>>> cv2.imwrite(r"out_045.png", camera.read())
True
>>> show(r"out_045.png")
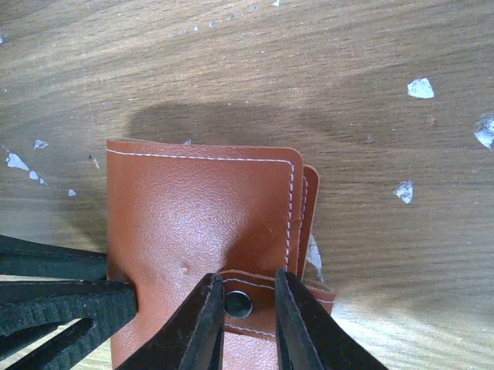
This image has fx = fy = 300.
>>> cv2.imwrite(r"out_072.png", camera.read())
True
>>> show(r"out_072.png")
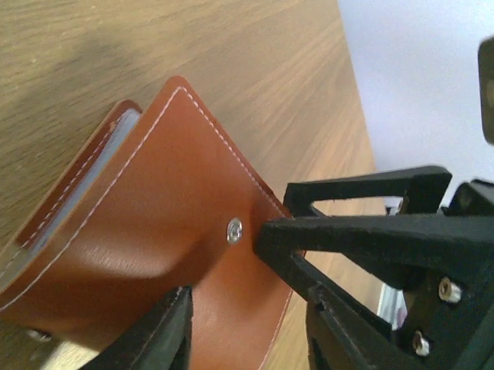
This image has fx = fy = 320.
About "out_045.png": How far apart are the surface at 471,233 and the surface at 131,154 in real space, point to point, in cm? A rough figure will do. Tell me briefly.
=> Somewhere around 11 cm.
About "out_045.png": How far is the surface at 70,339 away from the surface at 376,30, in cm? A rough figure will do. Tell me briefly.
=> About 14 cm.
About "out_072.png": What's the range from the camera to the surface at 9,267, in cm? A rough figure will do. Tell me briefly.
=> The surface at 9,267 sits about 8 cm away.
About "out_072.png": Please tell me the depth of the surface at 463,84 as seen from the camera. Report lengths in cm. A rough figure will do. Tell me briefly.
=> Close to 36 cm.
